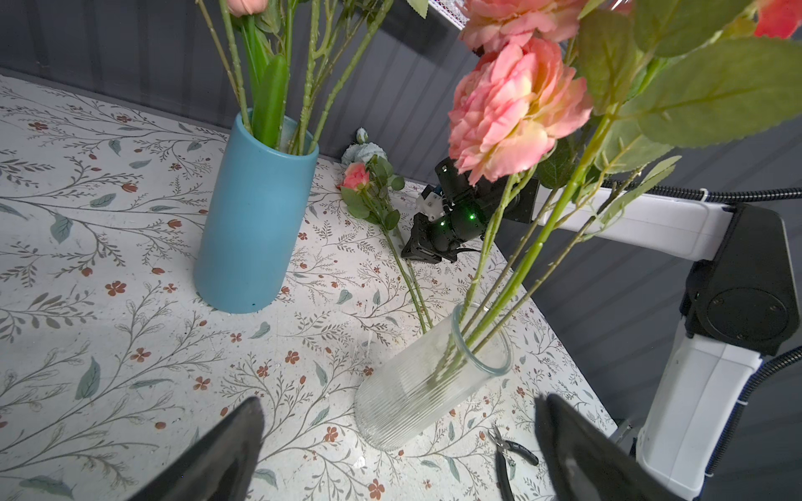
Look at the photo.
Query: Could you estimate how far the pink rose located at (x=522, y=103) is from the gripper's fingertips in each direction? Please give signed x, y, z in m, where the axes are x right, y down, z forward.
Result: (0.060, -0.118, 0.043)
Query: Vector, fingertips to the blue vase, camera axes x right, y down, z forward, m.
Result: (-0.130, -0.088, 0.161)
